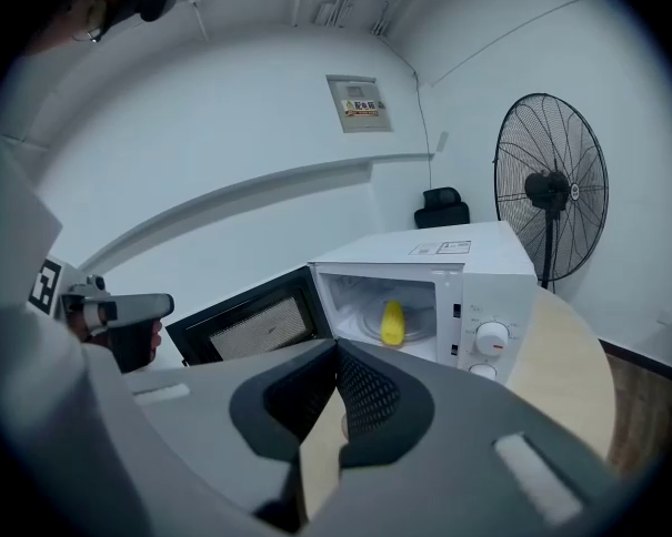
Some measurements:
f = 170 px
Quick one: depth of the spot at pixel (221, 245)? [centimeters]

The camera is 106.3 centimeters from the spot at pixel (221, 245).

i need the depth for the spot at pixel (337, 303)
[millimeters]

Its depth is about 498 millimeters.

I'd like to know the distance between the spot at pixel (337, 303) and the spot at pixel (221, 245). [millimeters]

I get 1031 millimeters.

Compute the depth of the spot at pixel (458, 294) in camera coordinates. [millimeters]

Depth: 200 millimeters.

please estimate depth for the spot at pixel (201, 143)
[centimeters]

Looks like 74.7 centimeters.

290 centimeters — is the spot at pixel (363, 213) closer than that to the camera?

Yes

